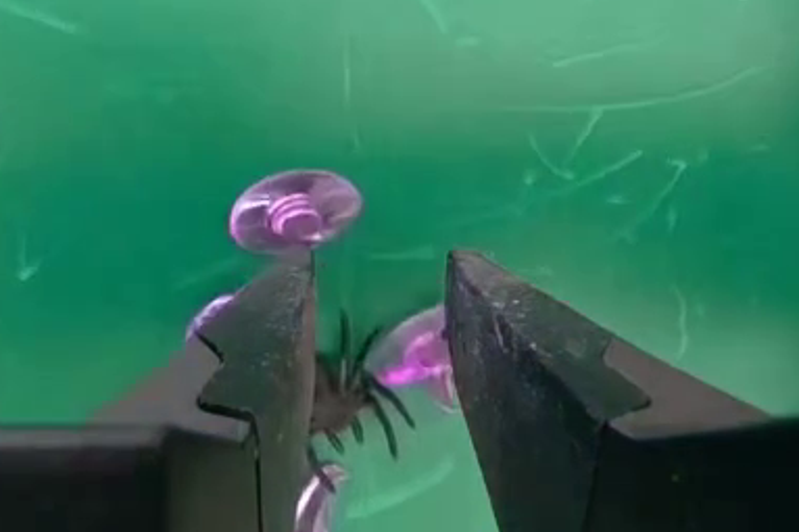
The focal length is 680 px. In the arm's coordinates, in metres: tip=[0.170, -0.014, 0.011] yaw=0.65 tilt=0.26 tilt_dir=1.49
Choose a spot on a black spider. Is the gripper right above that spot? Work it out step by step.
Black spider: at (351, 389)
Going straight down, the gripper lands at: (365, 249)
Offset right in the image ≈ -0.003 m
Offset up in the image ≈ -0.028 m
Image right, in the arm's axes = (cos(yaw), sin(yaw)) = (cos(0.65), sin(0.65)) = (0.796, 0.605)
Image up, in the arm's axes = (-sin(yaw), cos(yaw)) = (-0.605, 0.796)
Move = offset right * image right + offset up * image up = -0.003 * (0.796, 0.605) + (-0.028) * (-0.605, 0.796) = (0.015, -0.024) m
Goal = tip + move = (0.170, -0.014) + (0.015, -0.024) = (0.185, -0.038) m
Distance to move = sqrt(0.015^2 + (-0.024)^2) = 0.028 m
Lined up (within 0.02 m)? 0.028 >= 0.02, so no
